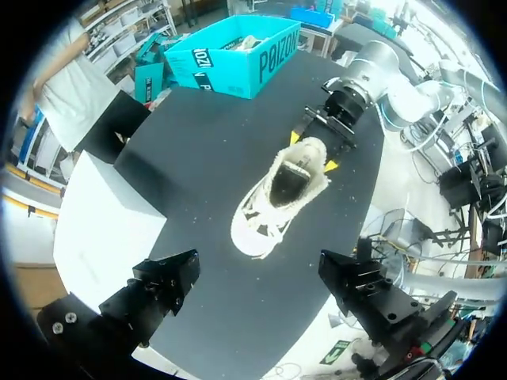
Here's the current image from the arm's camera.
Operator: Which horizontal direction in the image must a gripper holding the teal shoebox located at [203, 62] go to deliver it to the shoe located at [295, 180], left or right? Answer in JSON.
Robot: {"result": "right"}
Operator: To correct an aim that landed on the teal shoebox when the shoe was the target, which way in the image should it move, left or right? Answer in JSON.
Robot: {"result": "right"}
